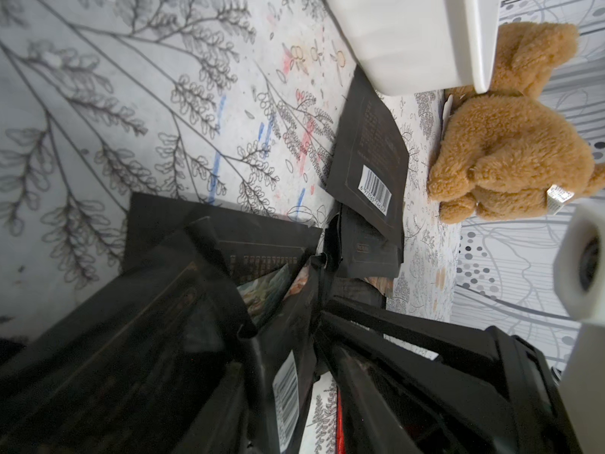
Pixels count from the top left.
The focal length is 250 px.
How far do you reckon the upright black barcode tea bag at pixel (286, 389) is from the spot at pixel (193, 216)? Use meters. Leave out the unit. 0.069
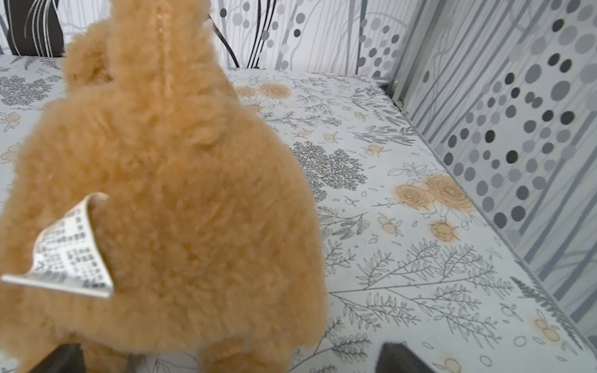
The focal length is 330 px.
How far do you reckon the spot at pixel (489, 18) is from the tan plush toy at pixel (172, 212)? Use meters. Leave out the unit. 0.437
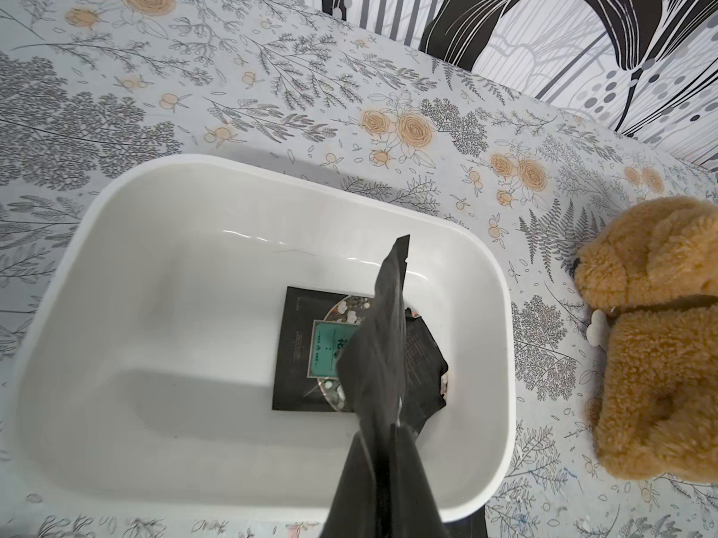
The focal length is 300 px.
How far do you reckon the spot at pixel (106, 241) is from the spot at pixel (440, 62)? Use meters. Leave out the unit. 0.368
